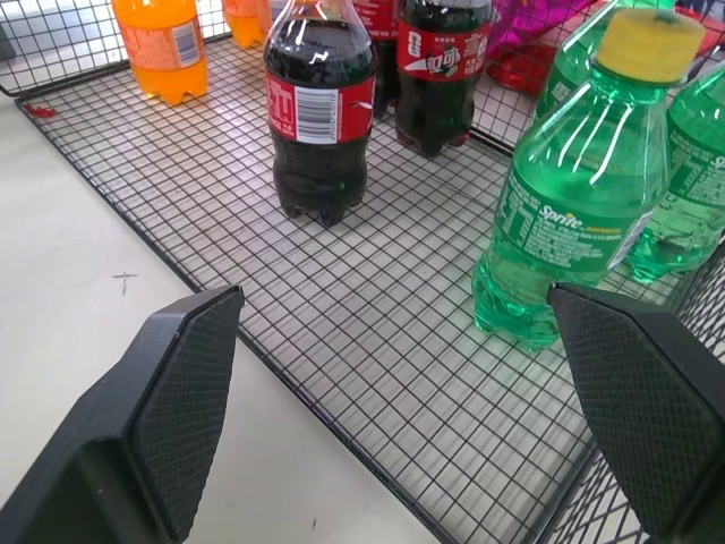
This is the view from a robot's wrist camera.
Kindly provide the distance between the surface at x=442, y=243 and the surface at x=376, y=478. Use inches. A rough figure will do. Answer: 6 inches
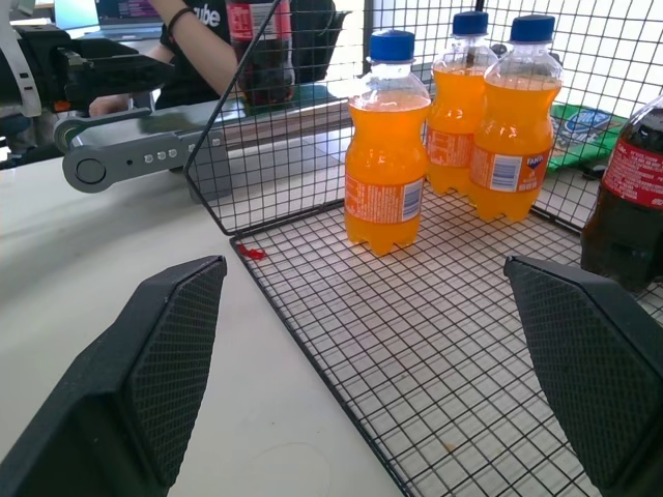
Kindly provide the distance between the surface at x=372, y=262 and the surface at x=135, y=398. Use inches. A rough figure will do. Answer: 11 inches
